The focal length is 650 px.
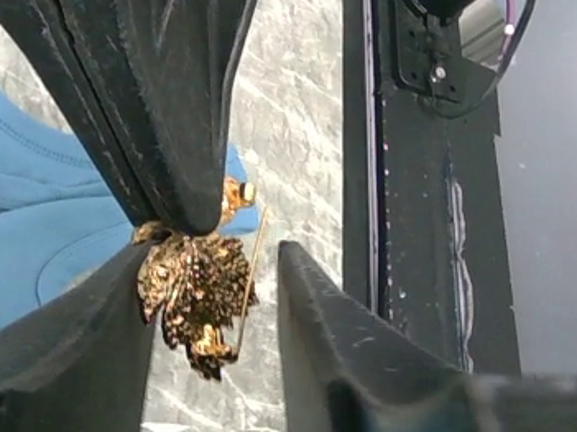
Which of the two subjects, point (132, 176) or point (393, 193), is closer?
point (132, 176)

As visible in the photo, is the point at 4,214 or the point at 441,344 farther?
the point at 441,344

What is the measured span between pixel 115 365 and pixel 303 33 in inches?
16.31

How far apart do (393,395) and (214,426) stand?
0.323m

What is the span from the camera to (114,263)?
0.124 meters

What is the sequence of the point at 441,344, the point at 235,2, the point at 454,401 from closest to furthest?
the point at 454,401, the point at 235,2, the point at 441,344

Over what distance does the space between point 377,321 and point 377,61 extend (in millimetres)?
439

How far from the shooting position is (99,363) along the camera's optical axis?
93 millimetres

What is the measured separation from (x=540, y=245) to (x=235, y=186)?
0.467 metres

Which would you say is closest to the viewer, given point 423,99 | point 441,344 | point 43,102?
point 43,102

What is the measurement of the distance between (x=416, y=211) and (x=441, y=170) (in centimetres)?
4.7

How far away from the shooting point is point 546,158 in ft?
1.919

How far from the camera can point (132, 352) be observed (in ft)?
0.397

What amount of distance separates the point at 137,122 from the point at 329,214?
0.353 meters

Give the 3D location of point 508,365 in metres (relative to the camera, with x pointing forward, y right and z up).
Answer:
(0.489, 0.161, -0.109)

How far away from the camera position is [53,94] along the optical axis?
0.102 m

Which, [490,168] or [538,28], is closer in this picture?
[490,168]

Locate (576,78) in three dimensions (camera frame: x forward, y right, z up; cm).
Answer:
(64.7, 28.4, 13.7)

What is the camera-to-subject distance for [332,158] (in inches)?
18.33

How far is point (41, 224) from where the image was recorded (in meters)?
0.323

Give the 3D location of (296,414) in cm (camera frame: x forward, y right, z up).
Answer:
(11.2, 0.1, -3.4)

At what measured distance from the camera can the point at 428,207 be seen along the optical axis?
49.5 centimetres

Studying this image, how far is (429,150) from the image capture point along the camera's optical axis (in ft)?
1.681
